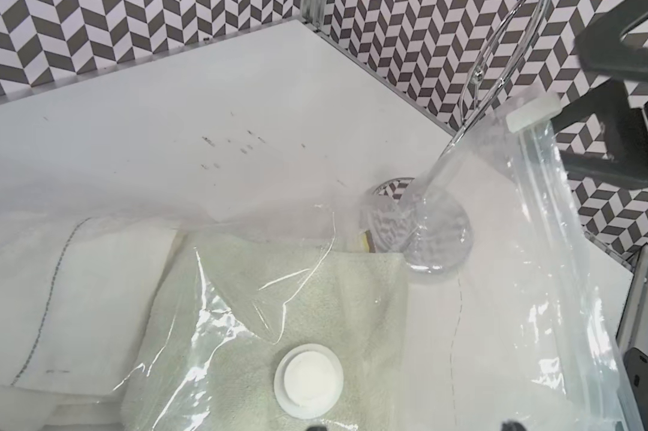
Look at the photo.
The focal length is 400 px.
Input: how far is the white towel located at (x=26, y=306) away from the gripper tips
[1] 26 inches [2] 8 inches [3] 4 inches [4] 14 inches
Output: [4]
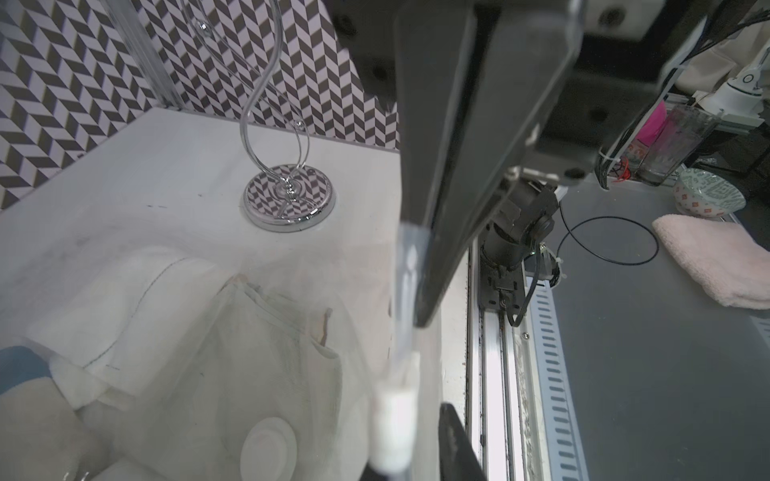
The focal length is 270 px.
Input: how far is the white towel located at (x=116, y=333) away from the gripper tips
[1] 8 inches [2] 15 inches [3] 28 inches [4] 4 inches
Output: [2]
